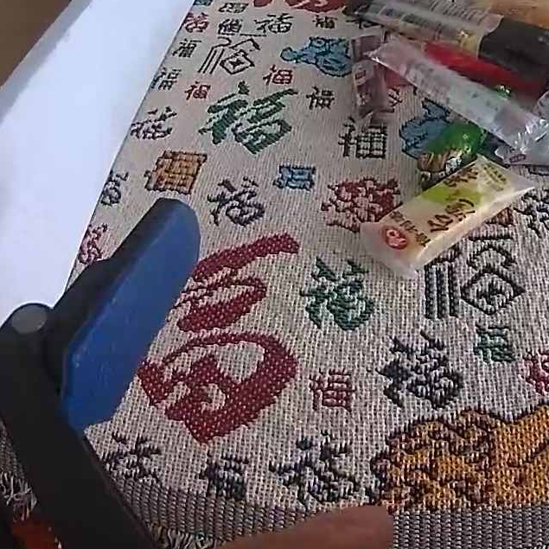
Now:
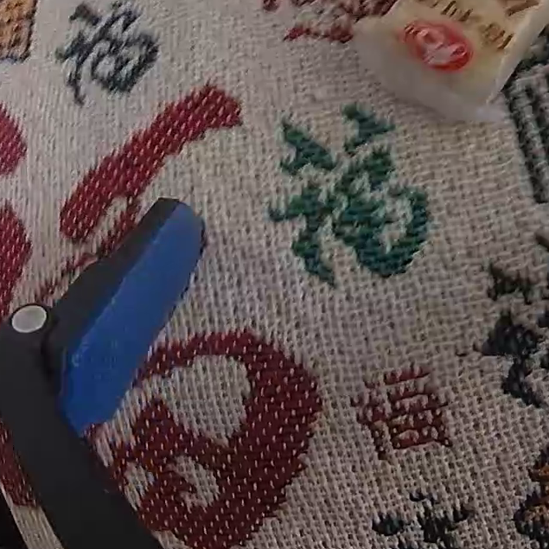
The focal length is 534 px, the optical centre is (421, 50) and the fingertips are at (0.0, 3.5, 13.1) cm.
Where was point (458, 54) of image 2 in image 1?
[403, 243]
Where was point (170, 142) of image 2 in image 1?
[261, 251]
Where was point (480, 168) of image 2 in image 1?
[403, 297]
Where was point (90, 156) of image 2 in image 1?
[216, 247]
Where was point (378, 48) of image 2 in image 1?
[368, 235]
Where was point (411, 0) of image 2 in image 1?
[389, 217]
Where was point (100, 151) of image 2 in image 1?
[222, 246]
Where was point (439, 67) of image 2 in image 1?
[393, 247]
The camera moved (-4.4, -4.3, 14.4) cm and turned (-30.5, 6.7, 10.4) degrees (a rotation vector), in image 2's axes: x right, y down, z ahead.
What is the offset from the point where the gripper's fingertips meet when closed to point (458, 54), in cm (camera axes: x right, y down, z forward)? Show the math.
In image 1: (403, 243)
Lens distortion: small
Without the rotation = (403, 243) rotated by (30.5, -6.7, -10.4) degrees = (349, -43)
Parallax in x = 349 - 458 = -109 px
Pixels from centre = 349 - 421 = -72 px
Depth = (focal length · move right - pixels from centre · move ahead) / parallax = (534 · (-4.4) - (-72) · 14.4) / (-109) = (-2349.6 - (-1036.8)) / (-109) = -1312.8 / (-109) = 12.0 cm
Right of the camera = (x - centre x) · depth / focal length = (458 - 421) · 12.0 / 534 = 0.8 cm
Down from the camera = (y - centre y) · depth / focal length = (54 - 50) · 12.0 / 534 = 0.1 cm
From the fingertips = (right, down, depth) - fingertips = (0.8, 0.1, 12.0) - (0.0, 3.5, 13.1) = (0.8, -3.4, -1.1) cm
Between the fingers? no
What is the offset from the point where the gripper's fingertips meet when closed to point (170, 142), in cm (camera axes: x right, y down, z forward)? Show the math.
In image 1: (261, 251)
Lens distortion: too large to triangulate
Depth ≈ 12.2 cm
Right of the camera ≈ -6.3 cm
Down from the camera ≈ 2.3 cm
From the fingertips = (right, down, depth) - fingertips = (-6.3, 2.3, 12.2) - (0.0, 3.5, 13.1) = (-6.3, -1.2, -0.9) cm
Between the fingers? no
